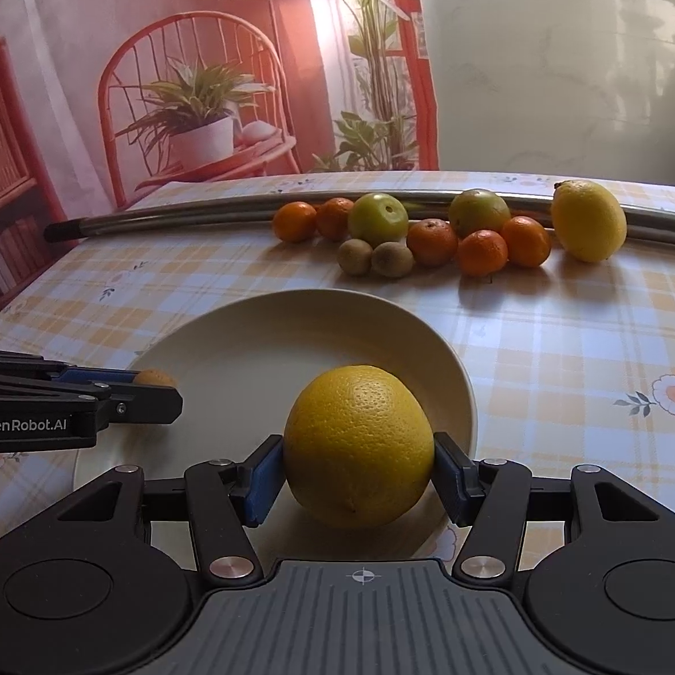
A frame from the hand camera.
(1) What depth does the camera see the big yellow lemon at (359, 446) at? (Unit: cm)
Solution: 11.2 cm.
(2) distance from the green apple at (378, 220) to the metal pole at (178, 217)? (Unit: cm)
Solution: 26.9 cm.
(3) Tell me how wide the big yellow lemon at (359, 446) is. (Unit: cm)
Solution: 4.4 cm.
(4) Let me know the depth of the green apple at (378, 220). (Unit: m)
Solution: 0.311 m.
